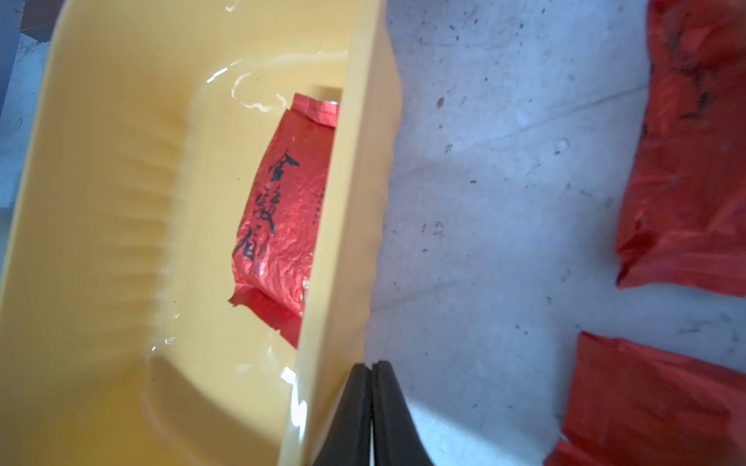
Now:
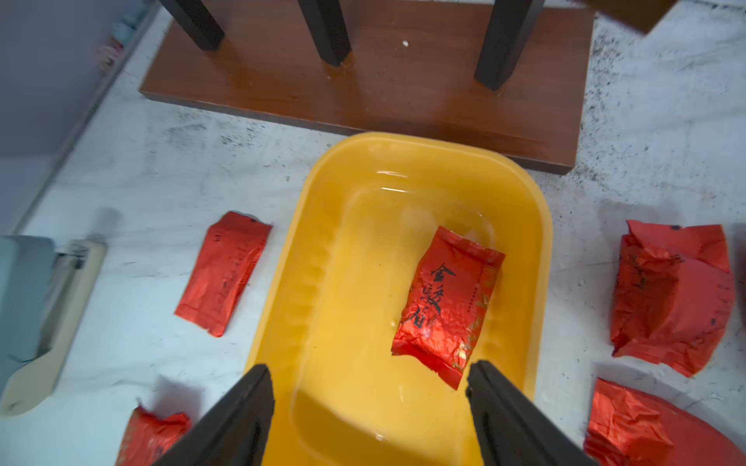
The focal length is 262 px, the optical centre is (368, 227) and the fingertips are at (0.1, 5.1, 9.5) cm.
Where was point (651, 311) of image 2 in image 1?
[717, 163]
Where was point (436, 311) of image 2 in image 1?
[269, 230]
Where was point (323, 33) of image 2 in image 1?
out of view
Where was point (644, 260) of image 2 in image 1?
[699, 37]
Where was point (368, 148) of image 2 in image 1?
out of view
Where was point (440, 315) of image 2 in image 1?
[275, 236]
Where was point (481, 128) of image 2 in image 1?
out of view
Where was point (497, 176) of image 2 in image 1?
out of view
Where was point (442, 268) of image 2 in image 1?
[284, 158]
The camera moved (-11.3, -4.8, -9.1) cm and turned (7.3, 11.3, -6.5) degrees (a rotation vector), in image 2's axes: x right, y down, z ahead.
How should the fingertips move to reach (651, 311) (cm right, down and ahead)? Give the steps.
In image 1: (717, 163)
Lens distortion: small, but non-square pixels can throw off triangulation
Estimated depth: about 17.4 cm
Right of the camera: about 18.9 cm
Down from the camera: about 5.2 cm
Offset = (right, down, depth) - fingertips = (18.9, 5.2, 17.4) - (0.1, 5.1, 9.5) = (18.8, 0.1, 7.9) cm
Between the fingers? no
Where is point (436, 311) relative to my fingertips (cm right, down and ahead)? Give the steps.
In image 1: (269, 230)
Lens distortion: small
Corrected for the turn = (269, 230) rotated by (-7.3, -11.3, 6.5) degrees = (202, 250)
Disparity in x = 202 - 436 = -234 px
Pixels from centre = 202 - 368 = -166 px
Depth = (focal length * move right - pixels from centre * move ahead) / disparity = (262 * (-11.3) - (-166) * (-9.1)) / (-234) = (-2960.6 - 1510.6) / (-234) = -4471.2 / (-234) = 19.1 cm
Right of the camera: about 4.9 cm
Down from the camera: about 5.7 cm
Offset = (right, down, depth) - fingertips = (4.9, 5.7, 19.1) - (0.1, 5.1, 9.5) = (4.8, 0.6, 9.6) cm
Between the fingers? no
